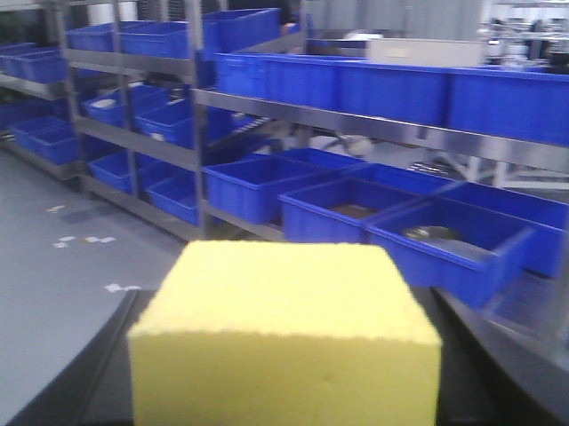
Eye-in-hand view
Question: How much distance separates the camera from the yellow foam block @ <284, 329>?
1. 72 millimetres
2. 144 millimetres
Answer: 1.

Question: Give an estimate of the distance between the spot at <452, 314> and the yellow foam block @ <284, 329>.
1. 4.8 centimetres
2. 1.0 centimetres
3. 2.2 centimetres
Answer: 1.

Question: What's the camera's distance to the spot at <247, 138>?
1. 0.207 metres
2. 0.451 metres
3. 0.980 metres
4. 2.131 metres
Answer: 4.

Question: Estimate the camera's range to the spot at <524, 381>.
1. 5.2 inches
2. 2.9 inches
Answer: 2.

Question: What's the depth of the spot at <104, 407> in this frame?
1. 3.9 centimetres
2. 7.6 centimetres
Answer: 2.

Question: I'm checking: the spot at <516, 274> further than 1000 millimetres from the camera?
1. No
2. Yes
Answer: 2.

